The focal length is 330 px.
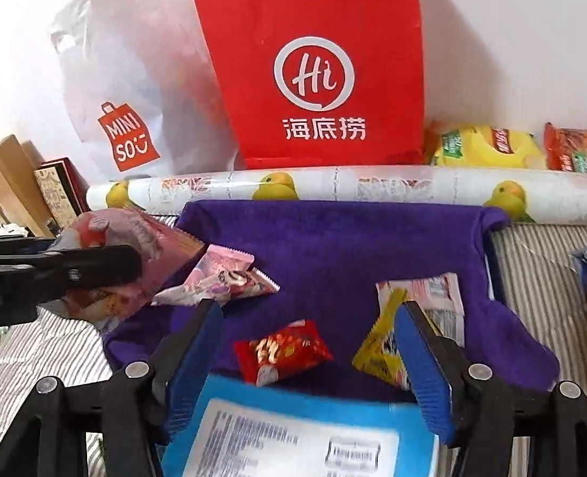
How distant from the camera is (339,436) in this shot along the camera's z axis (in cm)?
15.6

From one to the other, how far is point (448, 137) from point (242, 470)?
395mm

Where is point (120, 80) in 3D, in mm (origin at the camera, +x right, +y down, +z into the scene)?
(-209, -184, 320)

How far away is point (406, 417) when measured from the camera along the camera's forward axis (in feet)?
0.51

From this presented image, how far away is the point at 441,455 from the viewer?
17.7 centimetres

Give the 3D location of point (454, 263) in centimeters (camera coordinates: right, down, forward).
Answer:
(14.9, 2.4, 28.0)

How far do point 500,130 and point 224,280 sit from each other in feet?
1.25

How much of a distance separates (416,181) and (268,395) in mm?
240

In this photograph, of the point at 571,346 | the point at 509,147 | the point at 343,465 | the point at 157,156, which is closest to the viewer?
the point at 343,465

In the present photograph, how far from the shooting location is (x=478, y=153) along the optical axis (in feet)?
1.12

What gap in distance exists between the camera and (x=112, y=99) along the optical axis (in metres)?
0.34

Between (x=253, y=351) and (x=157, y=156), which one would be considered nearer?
(x=253, y=351)

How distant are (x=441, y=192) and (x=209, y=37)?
0.968 feet

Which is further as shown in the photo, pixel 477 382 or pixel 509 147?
pixel 509 147

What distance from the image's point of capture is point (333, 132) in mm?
352

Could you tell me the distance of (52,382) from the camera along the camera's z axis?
0.212ft

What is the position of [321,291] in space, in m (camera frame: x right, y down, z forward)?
(0.026, 0.049, 0.300)

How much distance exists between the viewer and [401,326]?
109 mm

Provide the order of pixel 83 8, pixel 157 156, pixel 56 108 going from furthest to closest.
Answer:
1. pixel 56 108
2. pixel 157 156
3. pixel 83 8

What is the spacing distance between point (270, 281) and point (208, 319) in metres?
0.21

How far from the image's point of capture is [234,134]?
16.87 inches

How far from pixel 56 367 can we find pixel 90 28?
383 millimetres
